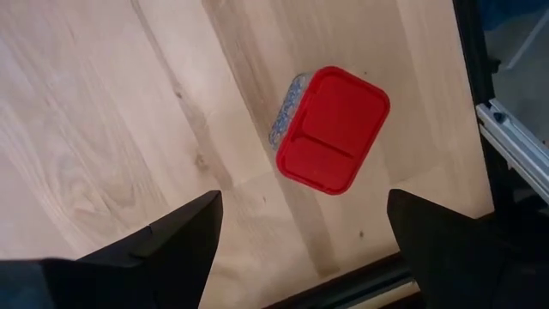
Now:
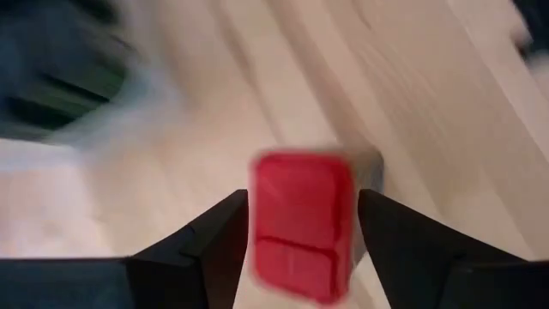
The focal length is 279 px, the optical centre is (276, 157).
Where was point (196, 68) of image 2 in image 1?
out of view
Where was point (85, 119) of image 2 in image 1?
out of view
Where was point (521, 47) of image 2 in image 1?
out of view
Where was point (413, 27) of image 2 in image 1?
out of view
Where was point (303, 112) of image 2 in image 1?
out of view
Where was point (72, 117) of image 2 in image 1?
out of view
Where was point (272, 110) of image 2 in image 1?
out of view
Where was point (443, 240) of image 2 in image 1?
on the gripper
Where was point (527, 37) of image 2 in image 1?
out of view
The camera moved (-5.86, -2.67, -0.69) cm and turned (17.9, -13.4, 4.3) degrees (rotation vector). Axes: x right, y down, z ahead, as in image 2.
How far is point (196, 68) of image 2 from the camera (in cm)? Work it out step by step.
Match in image 1: out of view, so can't triangulate
Depth by eye: about 26.0 cm
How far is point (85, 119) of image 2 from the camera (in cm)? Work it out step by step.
Match in image 1: out of view, so can't triangulate
Depth by eye: about 24.6 cm
